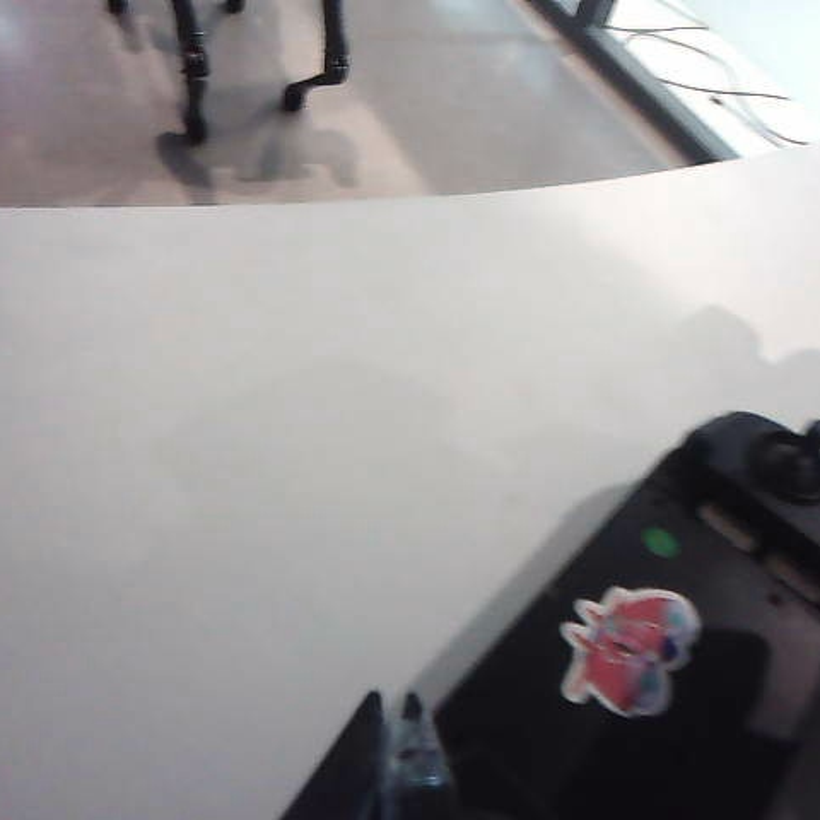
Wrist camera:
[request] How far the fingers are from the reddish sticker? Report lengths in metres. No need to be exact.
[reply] Around 0.15 m.
